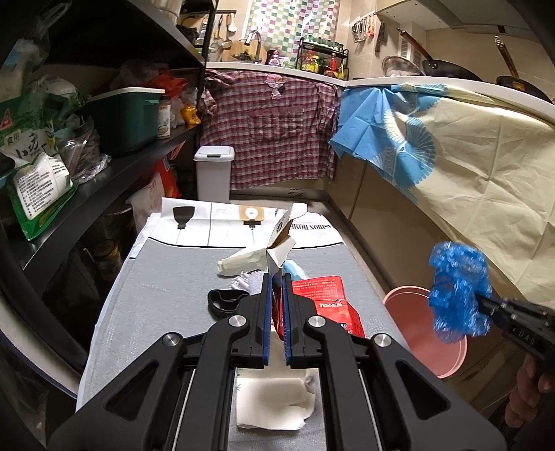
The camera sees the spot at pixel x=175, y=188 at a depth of 86.5 cm.
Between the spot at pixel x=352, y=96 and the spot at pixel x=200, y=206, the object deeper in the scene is the spot at pixel x=352, y=96.
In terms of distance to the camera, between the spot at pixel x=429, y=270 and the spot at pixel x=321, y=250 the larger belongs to the spot at pixel x=429, y=270.
